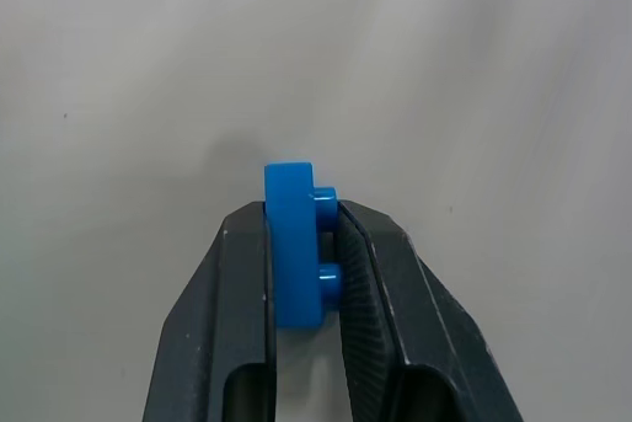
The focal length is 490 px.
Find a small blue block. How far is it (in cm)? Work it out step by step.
Position in the image: (292, 247)
Opposite edges: (299, 162), (307, 328)
Size in pixels = √((307 − 299)² + (328 − 162)²) = 166 px
Actual size ≈ 3.1 cm
Depth = focal length × actual size ÷ size in pixels = 490 × 3.1 ÷ 166 = 9.2 cm
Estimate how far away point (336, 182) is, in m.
0.106
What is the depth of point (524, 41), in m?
0.117
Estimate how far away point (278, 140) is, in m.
0.111
